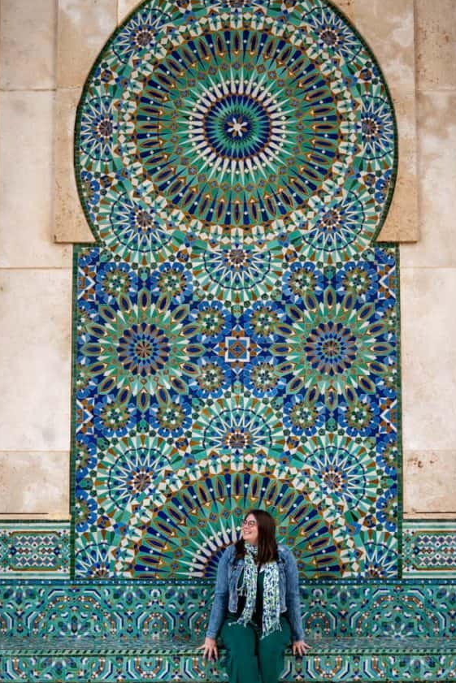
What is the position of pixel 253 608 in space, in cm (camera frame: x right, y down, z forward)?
(10, 109, 372)

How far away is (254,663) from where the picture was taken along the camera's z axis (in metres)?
3.61

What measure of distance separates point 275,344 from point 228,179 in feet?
2.66

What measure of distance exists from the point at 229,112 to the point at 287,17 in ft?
1.77

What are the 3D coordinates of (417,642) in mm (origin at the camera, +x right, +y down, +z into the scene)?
(826, 1316, 3976)

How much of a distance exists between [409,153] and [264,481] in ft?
5.49

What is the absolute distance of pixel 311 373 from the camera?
423 cm

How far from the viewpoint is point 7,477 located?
419cm

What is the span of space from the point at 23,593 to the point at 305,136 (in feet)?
8.12

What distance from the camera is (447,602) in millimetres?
4083

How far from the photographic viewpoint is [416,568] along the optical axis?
4.11 m

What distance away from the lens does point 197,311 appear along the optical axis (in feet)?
14.0

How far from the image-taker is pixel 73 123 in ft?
14.2

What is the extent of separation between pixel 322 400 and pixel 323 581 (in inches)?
32.3

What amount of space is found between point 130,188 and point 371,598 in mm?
2185

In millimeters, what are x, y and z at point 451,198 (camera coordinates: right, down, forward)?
(1048, -670, 4304)

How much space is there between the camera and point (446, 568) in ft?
13.5

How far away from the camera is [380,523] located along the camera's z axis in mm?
4150
